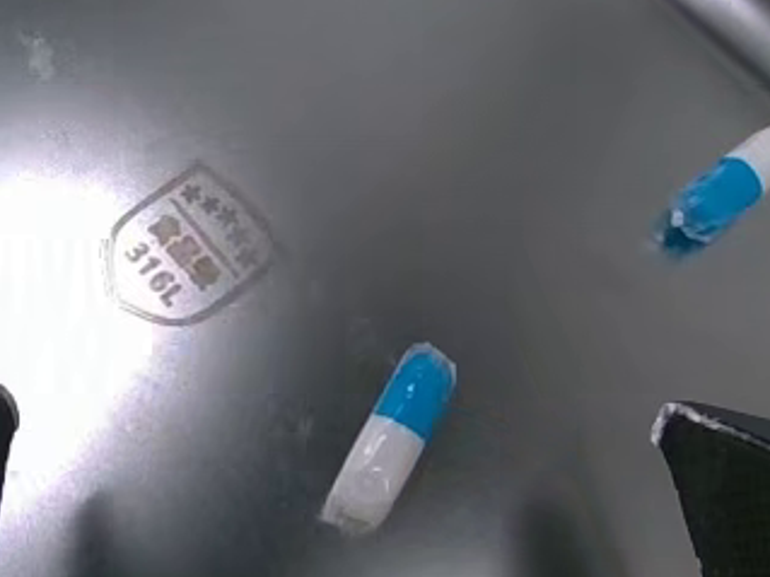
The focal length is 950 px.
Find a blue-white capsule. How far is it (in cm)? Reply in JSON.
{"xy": [416, 397], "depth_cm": 12.8}
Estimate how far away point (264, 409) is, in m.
0.130
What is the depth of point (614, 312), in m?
0.136
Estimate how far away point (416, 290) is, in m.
0.136
